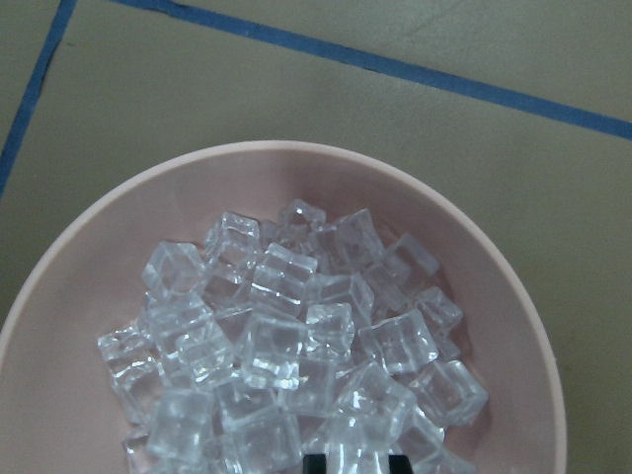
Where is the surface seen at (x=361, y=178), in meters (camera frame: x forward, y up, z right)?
(0.176, 0.022, 0.017)

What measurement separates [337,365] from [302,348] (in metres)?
0.017

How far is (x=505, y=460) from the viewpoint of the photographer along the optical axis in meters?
0.179

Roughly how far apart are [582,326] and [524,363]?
0.356ft

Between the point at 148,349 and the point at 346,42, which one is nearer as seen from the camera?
the point at 148,349

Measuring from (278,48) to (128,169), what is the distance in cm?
11.4

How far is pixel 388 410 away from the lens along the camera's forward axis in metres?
0.191

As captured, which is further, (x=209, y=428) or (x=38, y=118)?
(x=38, y=118)

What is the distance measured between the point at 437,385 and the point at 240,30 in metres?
0.227

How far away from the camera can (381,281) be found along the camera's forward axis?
200 millimetres

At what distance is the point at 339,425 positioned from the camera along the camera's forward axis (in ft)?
0.620

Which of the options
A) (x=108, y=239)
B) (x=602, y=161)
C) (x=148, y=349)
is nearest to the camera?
(x=108, y=239)

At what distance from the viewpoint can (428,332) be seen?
0.198m

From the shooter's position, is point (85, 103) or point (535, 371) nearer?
point (535, 371)

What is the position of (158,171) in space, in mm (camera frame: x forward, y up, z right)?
(167, 23, -58)

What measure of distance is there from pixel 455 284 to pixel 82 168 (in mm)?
220

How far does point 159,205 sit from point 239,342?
67 mm

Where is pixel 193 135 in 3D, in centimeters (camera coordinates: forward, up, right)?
(27.0, 5.9, -7.3)

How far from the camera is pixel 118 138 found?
271 millimetres

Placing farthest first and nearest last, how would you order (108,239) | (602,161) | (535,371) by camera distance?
1. (602,161)
2. (108,239)
3. (535,371)

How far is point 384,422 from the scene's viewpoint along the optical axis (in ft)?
0.620

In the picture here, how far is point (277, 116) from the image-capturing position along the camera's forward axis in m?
0.269

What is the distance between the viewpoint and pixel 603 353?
0.813 feet
